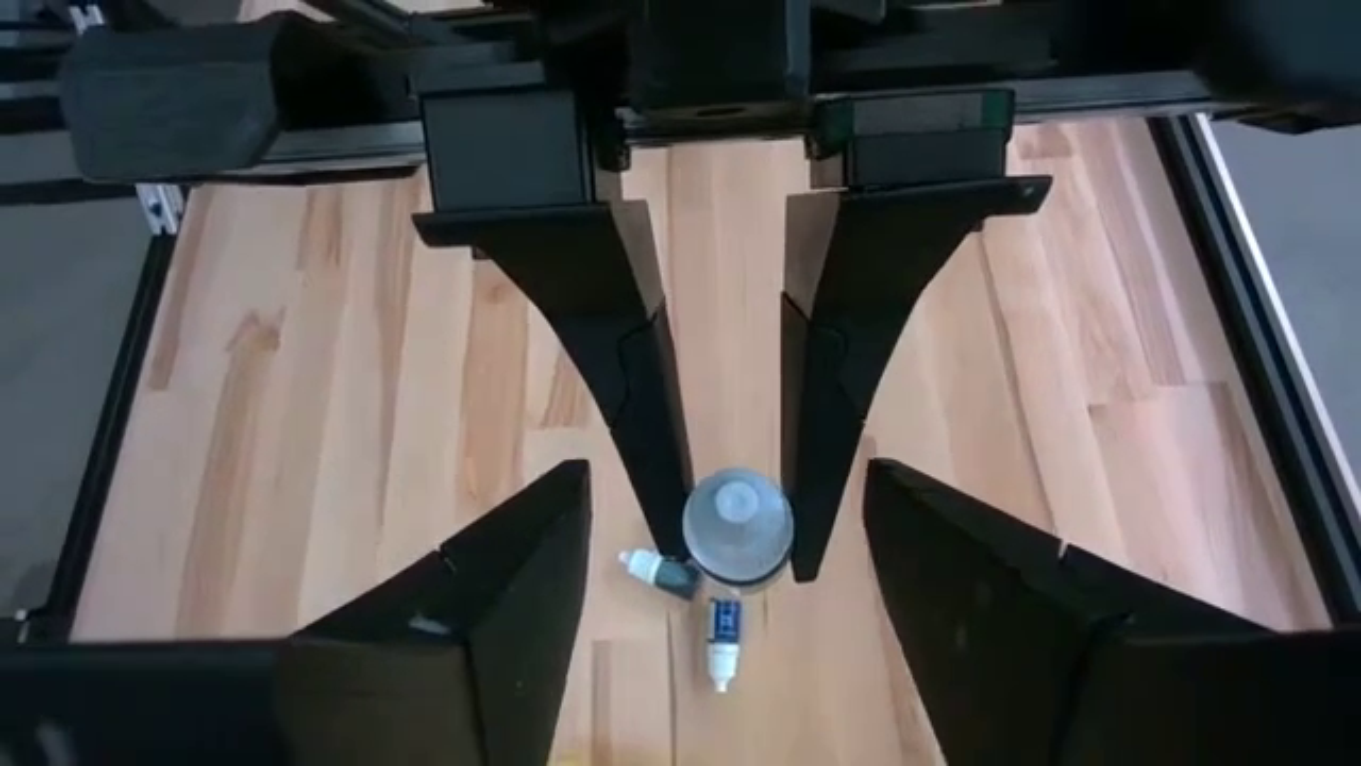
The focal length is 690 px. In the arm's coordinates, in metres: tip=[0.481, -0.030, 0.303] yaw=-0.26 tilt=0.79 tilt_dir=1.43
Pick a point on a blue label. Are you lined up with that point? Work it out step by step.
Blue label: pixel (726, 609)
Spot straight below the gripper: (743, 496)
Gap right in the image ≈ -0.017 m
Gap up in the image ≈ 0.012 m, after correcting for the viewing angle (in raw pixels, the point is below the landing spot)
Image right, in the arm's axes = (cos(yaw), sin(yaw)) = (cos(-0.26), sin(-0.26)) = (0.966, -0.257)
Image up, in the arm's axes = (-sin(yaw), cos(yaw)) = (0.257, 0.966)
Move = gap right × image right + gap up × image up = -0.017 × (0.966, -0.257) + 0.012 × (0.257, 0.966) = (-0.013, 0.016) m
Target = tip + move = (0.481, -0.030) + (-0.013, 0.016) = (0.468, -0.014) m
Distance to move = √((-0.013)² + 0.016²) = 0.021 m
Lined up (within 0.02 m)? 0.021 ≥ 0.02, so no
